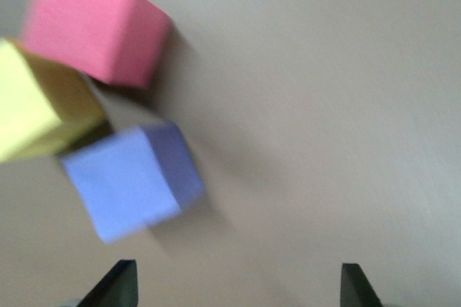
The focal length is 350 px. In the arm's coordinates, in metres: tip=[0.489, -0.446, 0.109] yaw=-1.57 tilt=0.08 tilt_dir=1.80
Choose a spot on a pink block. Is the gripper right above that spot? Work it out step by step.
Pink block: pixel (89, 22)
Where the gripper would land: (260, 211)
Gap right in the picture ≈ -0.098 m
Gap up in the picture ≈ 0.137 m
Picture right, in the arm's axes = (cos(yaw), sin(yaw)) = (cos(-1.57), sin(-1.57)) = (0.001, -1.000)
Picture up, in the arm's axes = (-sin(yaw), cos(yaw)) = (1.000, 0.001)
Move = gap right × picture right + gap up × picture up = -0.098 × (0.001, -1.000) + 0.137 × (1.000, 0.001) = (0.137, 0.098) m
Goal = tip + move = (0.489, -0.446) + (0.137, 0.098) = (0.626, -0.348) m
Distance to move = √(0.137² + 0.098²) = 0.168 m
Lined up (within 0.02 m)? 0.168 ≥ 0.02, so no
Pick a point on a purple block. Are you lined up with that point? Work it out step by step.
Purple block: pixel (136, 179)
Where the gripper would land: (260, 211)
Gap right in the picture ≈ -0.075 m
Gap up in the picture ≈ 0.038 m
Picture right, in the arm's axes = (cos(yaw), sin(yaw)) = (cos(-1.57), sin(-1.57)) = (0.001, -1.000)
Picture up, in the arm's axes = (-sin(yaw), cos(yaw)) = (1.000, 0.001)
Move = gap right × picture right + gap up × picture up = -0.075 × (0.001, -1.000) + 0.038 × (1.000, 0.001) = (0.038, 0.075) m
Goal = tip + move = (0.489, -0.446) + (0.038, 0.075) = (0.527, -0.371) m
Distance to move = √(0.038² + 0.075²) = 0.084 m
Lined up (within 0.02 m)? 0.084 ≥ 0.02, so no
